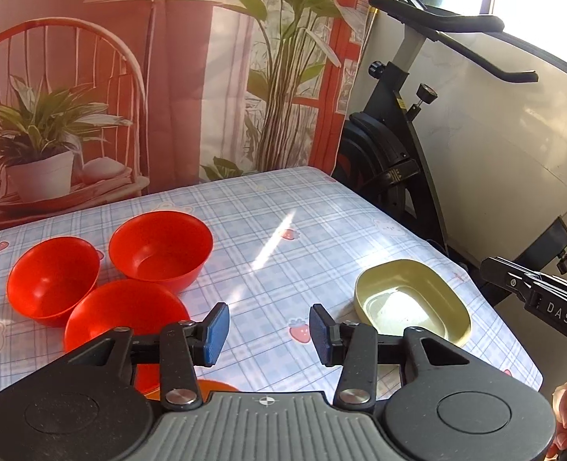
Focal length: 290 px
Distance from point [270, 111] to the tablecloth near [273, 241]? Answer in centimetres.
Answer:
~34.3 centimetres.
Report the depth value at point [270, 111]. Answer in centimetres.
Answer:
~61.4 centimetres.
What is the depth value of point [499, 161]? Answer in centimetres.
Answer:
~72.8 centimetres.
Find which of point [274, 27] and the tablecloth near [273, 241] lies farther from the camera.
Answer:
Point [274, 27].
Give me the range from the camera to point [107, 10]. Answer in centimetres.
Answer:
~30.4 centimetres.
